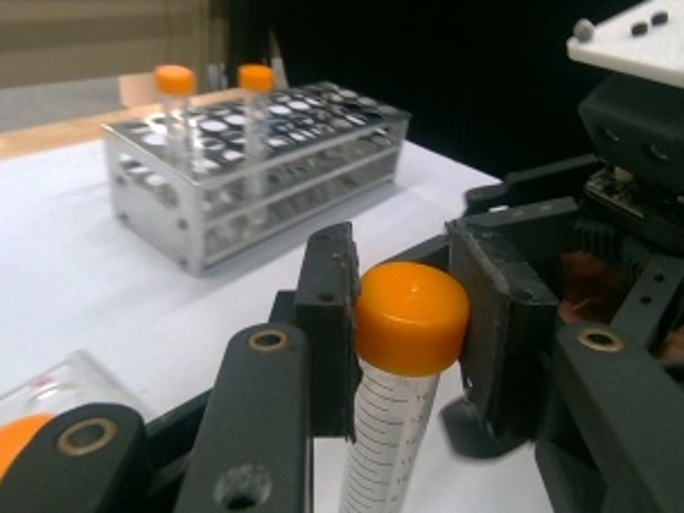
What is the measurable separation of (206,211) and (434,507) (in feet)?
0.697

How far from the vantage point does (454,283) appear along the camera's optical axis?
10.4cm

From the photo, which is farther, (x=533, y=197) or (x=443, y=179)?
(x=443, y=179)

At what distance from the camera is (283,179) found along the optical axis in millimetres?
364

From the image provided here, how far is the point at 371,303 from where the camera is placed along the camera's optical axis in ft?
0.317

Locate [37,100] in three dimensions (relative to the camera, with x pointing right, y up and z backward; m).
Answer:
(-1.363, 0.698, -2.208)

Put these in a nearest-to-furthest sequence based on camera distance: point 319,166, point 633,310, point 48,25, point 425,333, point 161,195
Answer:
point 425,333
point 633,310
point 161,195
point 319,166
point 48,25

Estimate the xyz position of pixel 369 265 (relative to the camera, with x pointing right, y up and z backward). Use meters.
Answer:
(0.021, -0.007, -0.375)

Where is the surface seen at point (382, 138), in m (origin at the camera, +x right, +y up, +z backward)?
(0.037, 0.107, -0.447)

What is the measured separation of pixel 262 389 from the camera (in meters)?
0.062

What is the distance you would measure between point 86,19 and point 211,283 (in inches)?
59.27

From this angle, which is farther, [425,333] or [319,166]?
[319,166]

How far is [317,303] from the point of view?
79mm

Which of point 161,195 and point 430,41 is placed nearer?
point 161,195

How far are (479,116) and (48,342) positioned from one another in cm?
103.1

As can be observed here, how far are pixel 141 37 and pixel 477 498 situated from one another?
1.752 meters

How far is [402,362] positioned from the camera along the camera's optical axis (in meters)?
0.095

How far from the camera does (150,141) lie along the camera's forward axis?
33.1 cm

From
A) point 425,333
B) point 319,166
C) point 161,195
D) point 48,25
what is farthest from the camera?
point 48,25

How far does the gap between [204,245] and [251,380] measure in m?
0.274

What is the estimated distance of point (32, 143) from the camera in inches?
19.26

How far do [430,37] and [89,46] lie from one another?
1.057 metres

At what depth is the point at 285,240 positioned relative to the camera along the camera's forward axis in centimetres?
38.6
